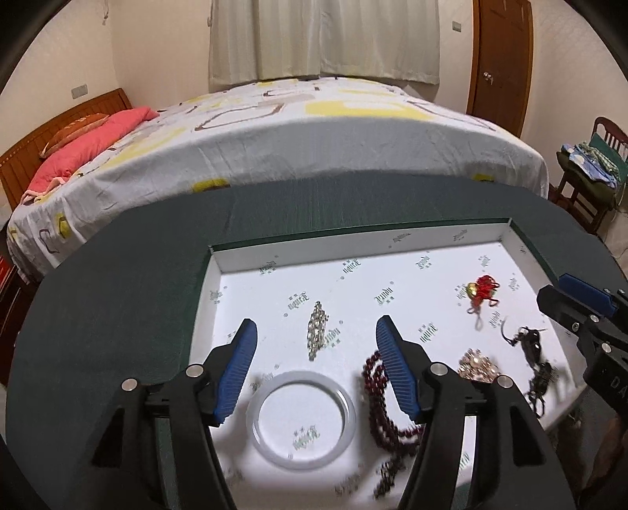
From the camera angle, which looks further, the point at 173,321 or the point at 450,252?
the point at 450,252

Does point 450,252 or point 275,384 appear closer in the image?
point 275,384

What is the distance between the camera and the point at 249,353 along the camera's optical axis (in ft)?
0.346

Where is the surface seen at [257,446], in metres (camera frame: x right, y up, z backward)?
(-0.037, -0.116, -0.116)

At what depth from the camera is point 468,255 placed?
0.729 ft

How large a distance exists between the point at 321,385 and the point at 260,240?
0.128 meters

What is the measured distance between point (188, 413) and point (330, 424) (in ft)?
0.350

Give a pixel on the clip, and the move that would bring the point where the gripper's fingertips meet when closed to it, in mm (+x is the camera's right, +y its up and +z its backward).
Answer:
(316, 329), offset (0, -16, -48)

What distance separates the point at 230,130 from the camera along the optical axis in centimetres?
37.7

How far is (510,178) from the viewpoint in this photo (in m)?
0.410

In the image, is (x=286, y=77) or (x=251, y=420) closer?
(x=251, y=420)

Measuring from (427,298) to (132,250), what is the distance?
0.381 m

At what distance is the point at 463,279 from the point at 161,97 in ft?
7.147

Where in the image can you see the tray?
(392, 245)

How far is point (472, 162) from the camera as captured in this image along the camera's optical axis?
394 millimetres

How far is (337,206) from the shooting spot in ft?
1.065

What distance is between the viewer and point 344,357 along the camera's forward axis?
162mm

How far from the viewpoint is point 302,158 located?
395 mm

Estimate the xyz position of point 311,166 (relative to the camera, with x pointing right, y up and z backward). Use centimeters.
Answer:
(-0.9, 17.0, -40.1)
